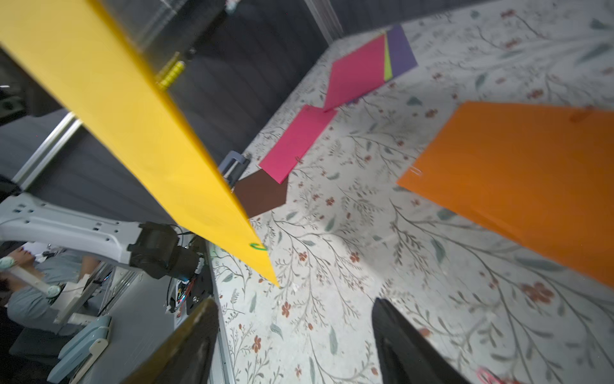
Ignoring sideways offset, the green paperclip at [258, 246] is ahead of the fingertips along the gripper's axis by five centimetres.
Lining my fingers up with the green paperclip at [258, 246] takes a sideways move of three centimetres to the left.
